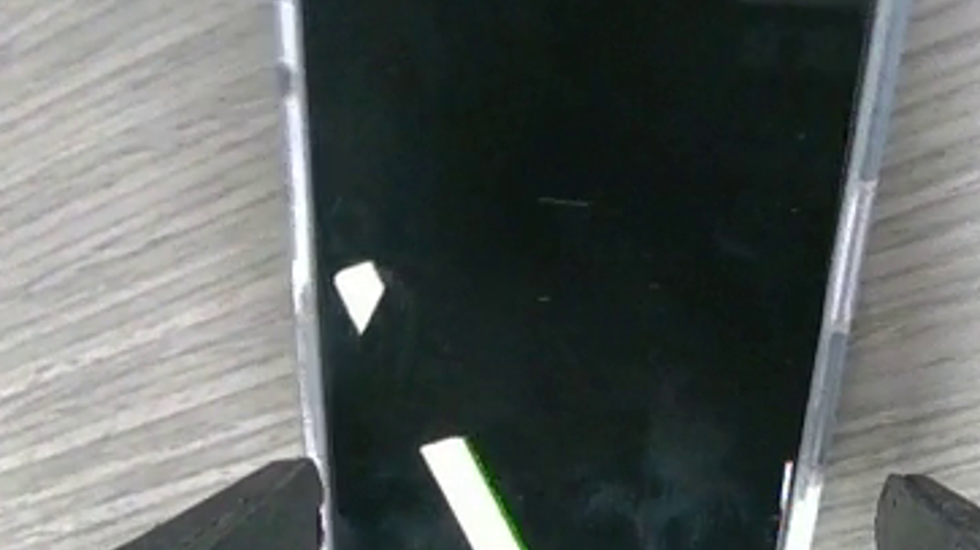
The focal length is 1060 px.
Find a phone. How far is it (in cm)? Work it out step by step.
Pixel: (583, 234)
Edge pixels: (290, 234), (861, 252)
Apparent span = sqrt((861 - 290)**2 + (252 - 234)**2) = 571 px
Physical span ~ 7.6 cm
Depth = focal length * physical span / apparent span = 1060 * 7.6 / 571 = 14.1 cm
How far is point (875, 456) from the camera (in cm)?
15.7
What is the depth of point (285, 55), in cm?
13.3
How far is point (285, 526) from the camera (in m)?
0.14
